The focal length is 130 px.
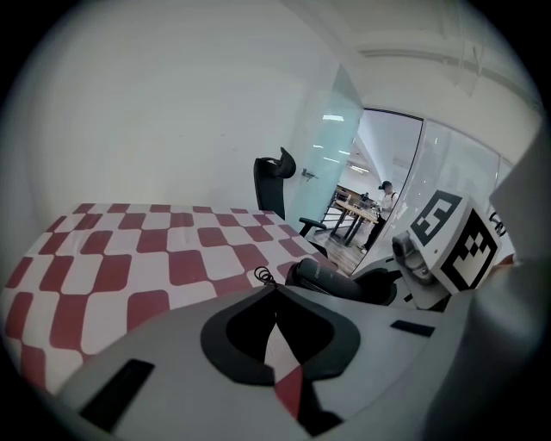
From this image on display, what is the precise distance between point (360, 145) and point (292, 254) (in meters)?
3.126

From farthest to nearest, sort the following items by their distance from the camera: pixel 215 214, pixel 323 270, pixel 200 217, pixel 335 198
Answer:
pixel 335 198 → pixel 215 214 → pixel 200 217 → pixel 323 270

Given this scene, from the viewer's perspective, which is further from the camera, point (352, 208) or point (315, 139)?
point (352, 208)

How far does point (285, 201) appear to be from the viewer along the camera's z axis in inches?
54.11

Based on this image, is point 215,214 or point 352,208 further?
point 352,208

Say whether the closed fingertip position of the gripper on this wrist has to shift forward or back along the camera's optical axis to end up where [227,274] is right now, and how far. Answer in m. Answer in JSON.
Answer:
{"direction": "forward", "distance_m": 0.117}

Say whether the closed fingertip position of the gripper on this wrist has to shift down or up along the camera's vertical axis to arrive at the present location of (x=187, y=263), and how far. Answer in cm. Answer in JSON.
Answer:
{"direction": "down", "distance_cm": 2.6}

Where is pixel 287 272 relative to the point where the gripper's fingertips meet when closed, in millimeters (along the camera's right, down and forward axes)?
(20, 62, 172)

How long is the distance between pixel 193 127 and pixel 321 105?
47.43 inches

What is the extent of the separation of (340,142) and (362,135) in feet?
4.062

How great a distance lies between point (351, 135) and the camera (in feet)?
4.794

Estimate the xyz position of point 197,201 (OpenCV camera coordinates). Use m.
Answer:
(-0.576, -0.149, 0.887)

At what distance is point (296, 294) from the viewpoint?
88mm

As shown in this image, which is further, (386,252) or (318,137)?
(386,252)

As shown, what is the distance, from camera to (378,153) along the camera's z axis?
94.74 inches

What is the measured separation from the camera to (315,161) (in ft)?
4.384

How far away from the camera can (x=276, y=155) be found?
3.552ft

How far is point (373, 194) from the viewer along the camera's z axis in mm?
2883

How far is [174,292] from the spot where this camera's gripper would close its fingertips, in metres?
0.176

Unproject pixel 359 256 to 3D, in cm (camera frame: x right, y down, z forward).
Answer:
(175.5, 71.3, 237.1)

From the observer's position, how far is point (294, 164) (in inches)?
34.06

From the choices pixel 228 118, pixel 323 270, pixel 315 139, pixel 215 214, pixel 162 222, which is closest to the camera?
pixel 323 270

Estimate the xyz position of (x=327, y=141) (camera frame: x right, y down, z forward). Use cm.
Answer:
(60.4, -91.5, 128.7)

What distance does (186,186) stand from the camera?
0.792 meters

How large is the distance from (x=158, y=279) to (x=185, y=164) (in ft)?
2.755

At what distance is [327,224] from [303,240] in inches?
110.82

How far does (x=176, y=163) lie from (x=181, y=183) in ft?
0.454
